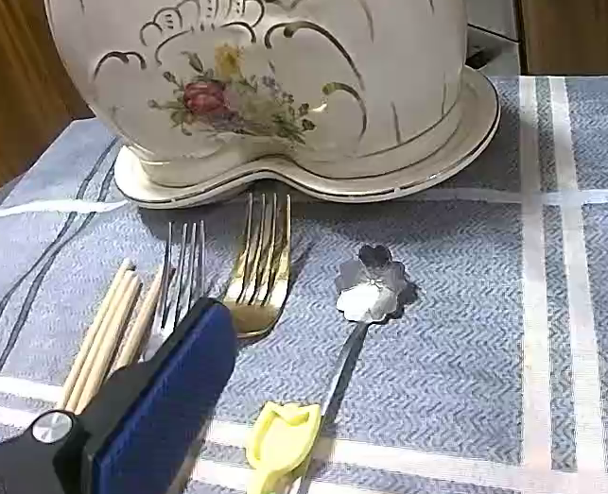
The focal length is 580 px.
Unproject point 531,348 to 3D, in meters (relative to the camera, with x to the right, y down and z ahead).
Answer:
(0.070, 0.034, 0.172)

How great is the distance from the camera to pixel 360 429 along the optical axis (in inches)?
6.87

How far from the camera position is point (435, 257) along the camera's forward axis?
213mm

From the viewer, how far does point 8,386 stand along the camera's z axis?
0.769 ft

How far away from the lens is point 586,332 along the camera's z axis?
0.547ft

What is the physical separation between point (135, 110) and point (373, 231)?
10.8cm

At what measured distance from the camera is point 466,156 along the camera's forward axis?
21.1 cm

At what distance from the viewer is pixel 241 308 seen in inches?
8.89

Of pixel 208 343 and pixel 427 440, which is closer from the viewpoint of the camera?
pixel 208 343

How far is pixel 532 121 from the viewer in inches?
9.62

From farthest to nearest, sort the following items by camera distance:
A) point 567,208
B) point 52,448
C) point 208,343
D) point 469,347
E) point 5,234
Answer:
1. point 5,234
2. point 567,208
3. point 469,347
4. point 208,343
5. point 52,448

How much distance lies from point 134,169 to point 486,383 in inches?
7.65

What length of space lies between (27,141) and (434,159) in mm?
1344

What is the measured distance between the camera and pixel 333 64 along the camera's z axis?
18.0cm

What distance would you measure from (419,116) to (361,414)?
105mm

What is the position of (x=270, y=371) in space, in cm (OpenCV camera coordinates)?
(-1.3, 4.3, 20.1)

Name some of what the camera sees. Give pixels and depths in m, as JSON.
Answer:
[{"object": "gold fork", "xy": [260, 276], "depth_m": 0.234}, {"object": "flower-head spoon", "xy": [373, 295], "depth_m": 0.208}, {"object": "cream ceramic twin-pot holder", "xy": [255, 54], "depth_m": 0.189}]

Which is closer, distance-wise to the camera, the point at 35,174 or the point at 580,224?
the point at 580,224
